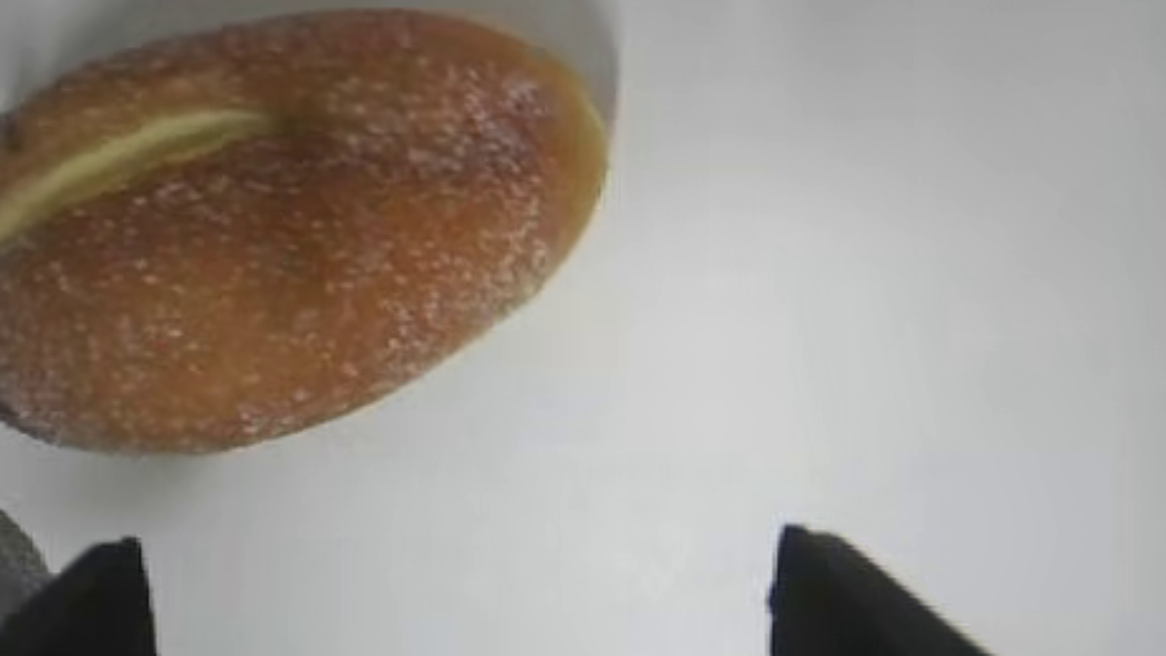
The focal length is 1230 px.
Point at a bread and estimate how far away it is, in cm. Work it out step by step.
Location: (230, 233)
Opposite edges: (220, 32), (318, 421)
Size in the image = sqrt((318 - 220)^2 + (421 - 32)^2) = 401 px
Actual size: about 5.8 cm
Depth = focal length * actual size / size in the image = 1230 * 5.8 / 401 = 17.8 cm
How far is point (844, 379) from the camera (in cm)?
22.0
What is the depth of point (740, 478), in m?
0.230
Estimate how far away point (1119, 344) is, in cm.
20.7
